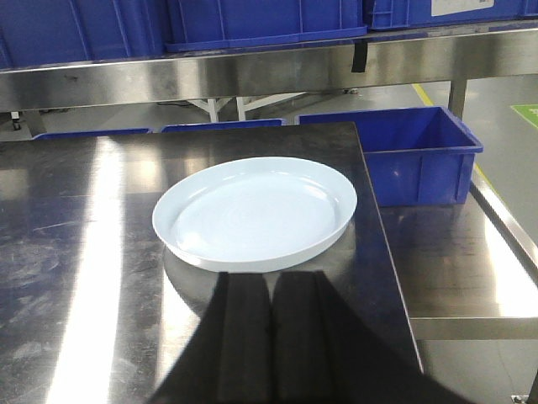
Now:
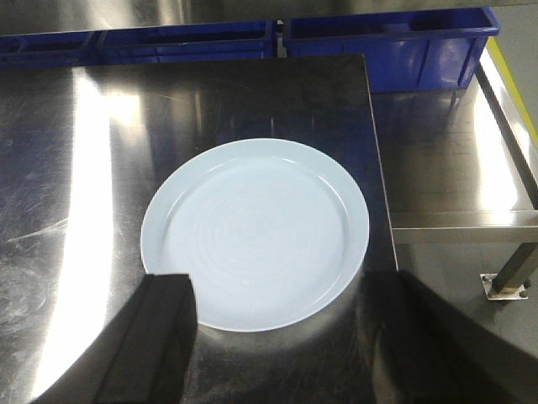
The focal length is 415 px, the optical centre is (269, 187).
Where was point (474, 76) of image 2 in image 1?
[469, 192]
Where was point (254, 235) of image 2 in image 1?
[254, 219]
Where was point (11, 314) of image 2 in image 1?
[24, 273]
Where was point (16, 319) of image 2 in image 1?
[27, 276]
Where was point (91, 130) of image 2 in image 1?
[120, 167]
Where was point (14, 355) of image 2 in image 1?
[19, 299]
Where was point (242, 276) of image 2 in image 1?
[241, 243]
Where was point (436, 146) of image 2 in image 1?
[442, 249]
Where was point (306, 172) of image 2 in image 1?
[303, 181]
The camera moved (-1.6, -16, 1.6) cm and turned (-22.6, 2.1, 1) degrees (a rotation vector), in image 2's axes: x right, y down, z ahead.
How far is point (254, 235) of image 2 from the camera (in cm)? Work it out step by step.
In image 1: (254, 219)
Lens distortion: small
With the camera's turn undone = (254, 219) rotated by (22.6, -2.1, -1) degrees = (237, 51)
Shift in y = 51 - 235 = -184 px
Pixels from centre = 51 - 187 = -136 px
Depth = (focal length * move down - pixels from centre * move ahead) / shift = (415 * (-16) - (-136) * 1.6) / (-184) = (-6640 - (-217.6)) / (-184) = -6422.4 / (-184) = 34.9 cm
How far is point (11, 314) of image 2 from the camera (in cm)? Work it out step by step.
In image 1: (24, 273)
Lens distortion: small
With the camera's turn undone = (24, 273) rotated by (22.6, -2.1, -1) degrees = (4, 112)
Shift in y = 112 - 314 = -202 px
Pixels from centre = 112 - 187 = -75 px
Depth = (focal length * move down - pixels from centre * move ahead) / shift = (415 * (-16) - (-75) * 1.6) / (-202) = (-6640 - (-120)) / (-202) = -6520 / (-202) = 32.3 cm
